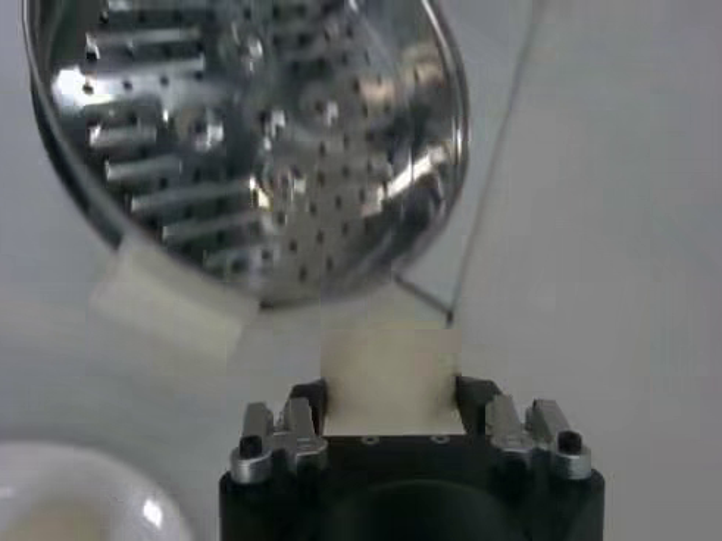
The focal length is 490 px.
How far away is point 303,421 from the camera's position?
0.568 ft

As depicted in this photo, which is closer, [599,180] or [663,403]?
[663,403]

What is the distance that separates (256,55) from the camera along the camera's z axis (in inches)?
14.50

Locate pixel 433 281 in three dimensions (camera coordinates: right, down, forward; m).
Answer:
(0.092, 0.014, 0.620)

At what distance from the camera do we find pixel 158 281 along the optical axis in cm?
33.0

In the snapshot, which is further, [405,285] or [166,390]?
[405,285]

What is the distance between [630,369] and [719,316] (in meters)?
0.112

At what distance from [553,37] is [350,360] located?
26.13 inches

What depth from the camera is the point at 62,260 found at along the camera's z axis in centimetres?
42.7

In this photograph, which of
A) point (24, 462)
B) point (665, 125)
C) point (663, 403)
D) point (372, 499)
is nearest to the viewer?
point (372, 499)

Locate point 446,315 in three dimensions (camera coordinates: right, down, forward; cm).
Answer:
(11.0, 5.8, 62.2)

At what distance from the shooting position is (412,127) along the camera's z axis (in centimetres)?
40.2

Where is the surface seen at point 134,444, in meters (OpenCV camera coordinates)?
(-0.202, 0.155, 0.431)

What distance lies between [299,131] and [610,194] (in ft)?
1.130

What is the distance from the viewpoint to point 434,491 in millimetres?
133

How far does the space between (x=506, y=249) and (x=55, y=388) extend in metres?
0.499

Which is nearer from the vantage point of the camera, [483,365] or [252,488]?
[252,488]

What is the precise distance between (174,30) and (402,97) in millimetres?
179

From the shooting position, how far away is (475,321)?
0.593m

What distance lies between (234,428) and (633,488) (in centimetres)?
37.3

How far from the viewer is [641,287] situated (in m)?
0.473

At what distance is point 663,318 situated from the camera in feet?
1.518

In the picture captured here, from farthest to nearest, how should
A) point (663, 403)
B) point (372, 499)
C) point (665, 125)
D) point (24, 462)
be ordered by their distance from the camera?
point (665, 125) → point (663, 403) → point (24, 462) → point (372, 499)
